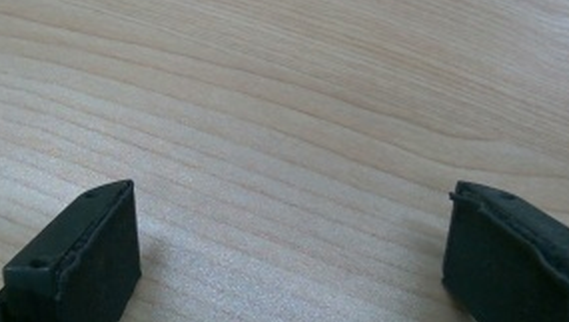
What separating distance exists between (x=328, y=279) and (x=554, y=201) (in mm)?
64

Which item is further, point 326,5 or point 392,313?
point 326,5

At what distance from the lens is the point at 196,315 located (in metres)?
0.10

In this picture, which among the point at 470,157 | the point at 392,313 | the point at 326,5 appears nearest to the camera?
the point at 392,313

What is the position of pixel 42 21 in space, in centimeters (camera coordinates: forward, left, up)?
(14.2, 8.1, 4.7)

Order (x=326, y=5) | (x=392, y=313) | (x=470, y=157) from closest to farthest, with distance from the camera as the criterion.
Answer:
(x=392, y=313) → (x=470, y=157) → (x=326, y=5)

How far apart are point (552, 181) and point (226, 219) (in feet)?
0.29

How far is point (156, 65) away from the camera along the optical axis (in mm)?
135

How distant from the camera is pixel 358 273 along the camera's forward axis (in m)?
0.10

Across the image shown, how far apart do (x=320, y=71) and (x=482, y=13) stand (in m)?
0.06

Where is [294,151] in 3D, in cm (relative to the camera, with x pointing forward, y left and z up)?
(12.1, -0.2, 0.3)

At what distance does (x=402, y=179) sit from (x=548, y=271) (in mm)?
55

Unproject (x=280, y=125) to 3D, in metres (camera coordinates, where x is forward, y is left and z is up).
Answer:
(0.125, 0.001, 0.010)

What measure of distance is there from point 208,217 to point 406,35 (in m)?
0.09

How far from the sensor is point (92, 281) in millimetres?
65

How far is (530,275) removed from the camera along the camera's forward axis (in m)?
0.07

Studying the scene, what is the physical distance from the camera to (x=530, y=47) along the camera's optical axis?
0.478ft

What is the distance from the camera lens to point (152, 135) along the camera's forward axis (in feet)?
0.40

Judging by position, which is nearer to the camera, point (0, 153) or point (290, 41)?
point (0, 153)

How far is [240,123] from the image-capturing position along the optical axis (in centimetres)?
12.5

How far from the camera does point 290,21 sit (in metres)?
0.15

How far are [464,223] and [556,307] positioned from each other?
0.076 ft
